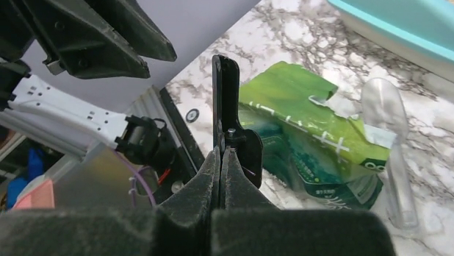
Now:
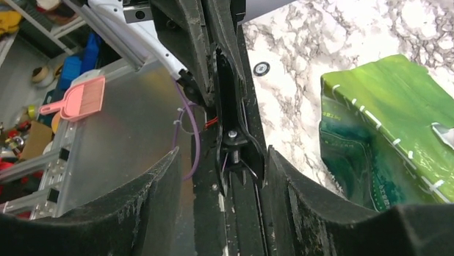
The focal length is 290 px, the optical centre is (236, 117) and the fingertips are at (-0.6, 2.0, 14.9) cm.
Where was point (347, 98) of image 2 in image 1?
[246, 103]
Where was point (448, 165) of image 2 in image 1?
[325, 119]
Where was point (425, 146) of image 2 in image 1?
[308, 113]
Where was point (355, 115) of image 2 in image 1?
[261, 115]
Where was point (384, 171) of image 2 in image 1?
[297, 147]
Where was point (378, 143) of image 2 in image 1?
[285, 129]
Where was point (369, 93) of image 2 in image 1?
[264, 95]
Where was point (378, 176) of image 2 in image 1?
[296, 154]
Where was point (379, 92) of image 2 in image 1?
[271, 91]
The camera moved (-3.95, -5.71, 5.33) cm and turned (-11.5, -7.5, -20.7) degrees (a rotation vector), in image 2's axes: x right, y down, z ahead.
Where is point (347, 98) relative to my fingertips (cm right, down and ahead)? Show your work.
In image 1: (246, 103)
Lens distortion: small
Without the rotation = (246, 103) rotated by (11.5, 7.5, 20.7) degrees = (300, 56)
Parallax in x = 300 − 347 = -47 px
Pixels from centre = 300 − 236 = 64 px
Depth = (focal length × move right − pixels from centre × move ahead) ÷ parallax = (290 × (-3.95) − 64 × 5.33) ÷ (-47) = (-1145.5 − 341.12) ÷ (-47) = -1486.62 ÷ (-47) = 31.6 cm
Right of the camera ≈ 12.3 cm
Down from the camera ≈ -2.2 cm
From the fingertips = (right, down, depth) − fingertips = (12.3, -2.2, 31.6) − (-0.6, 2.0, 14.9) = (12.9, -4.2, 16.7) cm
Between the fingers? no
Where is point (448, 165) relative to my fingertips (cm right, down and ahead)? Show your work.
In image 1: (325, 119)
Lens distortion: small
Without the rotation = (325, 119) rotated by (11.5, 7.5, 20.7) degrees = (372, 101)
Parallax in x = 372 − 448 = -76 px
Pixels from centre = 372 − 236 = 136 px
Depth = (focal length × move right − pixels from centre × move ahead) ÷ parallax = (290 × (-3.95) − 136 × 5.33) ÷ (-76) = (-1145.5 − 724.88) ÷ (-76) = -1870.38 ÷ (-76) = 24.6 cm
Right of the camera ≈ 18.3 cm
Down from the camera ≈ 4.2 cm
From the fingertips = (right, down, depth) − fingertips = (18.3, 4.2, 24.6) − (-0.6, 2.0, 14.9) = (18.9, 2.2, 9.7) cm
Between the fingers? no
